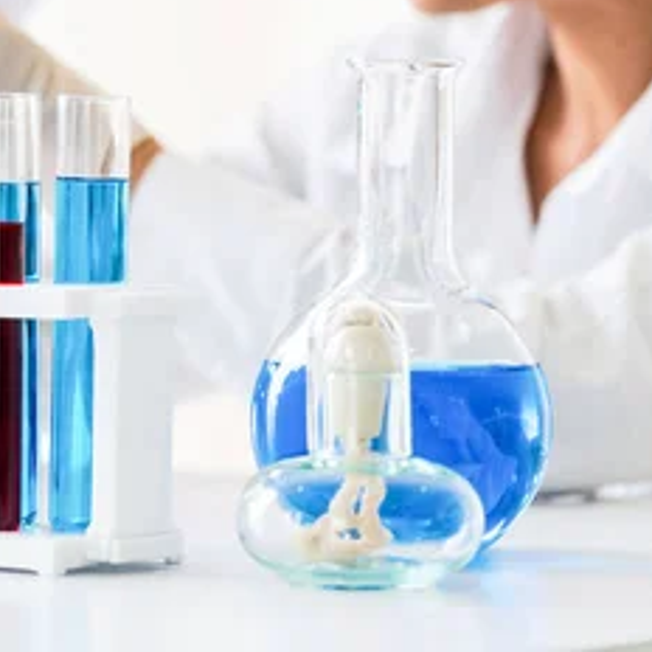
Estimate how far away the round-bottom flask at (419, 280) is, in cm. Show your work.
Edge pixels: (371, 62), (483, 549)
Real size ≈ 17.0 cm
Size in pixels = √((483 − 371)² + (549 − 62)²) = 500 px
Focal length ≈ 4890 px
Depth = focal length × real size ÷ size in pixels = 4890 × 17.0 ÷ 500 = 166.3 cm
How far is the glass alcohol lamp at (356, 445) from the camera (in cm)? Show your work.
Edge pixels: (360, 299), (360, 589)
Real size ≈ 9.4 cm
Size in pixels = 589 − 299 = 290 px
Depth = focal length × real size ÷ size in pixels = 4890 × 9.4 ÷ 290 = 158.5 cm
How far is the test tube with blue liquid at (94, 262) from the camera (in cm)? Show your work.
Edge pixels: (94, 97), (78, 533)
Real size ≈ 14.6 cm
Size in pixels = √((94 − 78)² + (533 − 97)²) = 436 px
Depth = focal length × real size ÷ size in pixels = 4890 × 14.6 ÷ 436 = 163.7 cm
